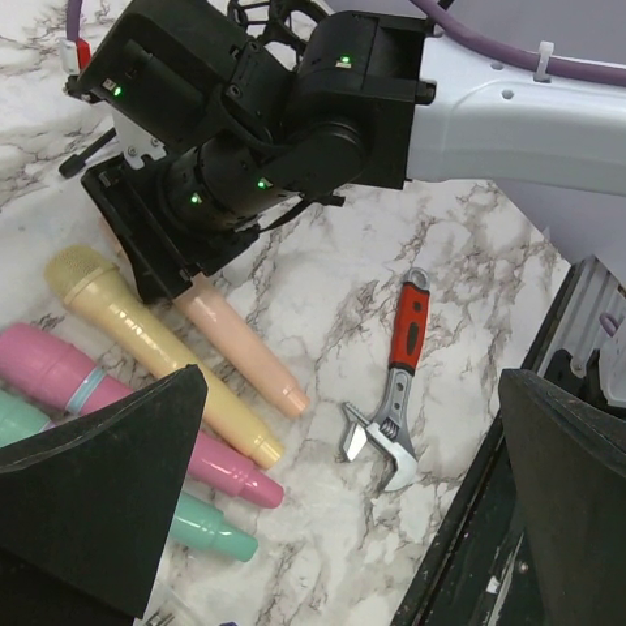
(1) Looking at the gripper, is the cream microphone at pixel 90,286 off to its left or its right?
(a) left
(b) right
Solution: (a)
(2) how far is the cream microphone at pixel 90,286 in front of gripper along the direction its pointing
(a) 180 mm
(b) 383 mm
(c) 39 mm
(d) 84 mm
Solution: (a)
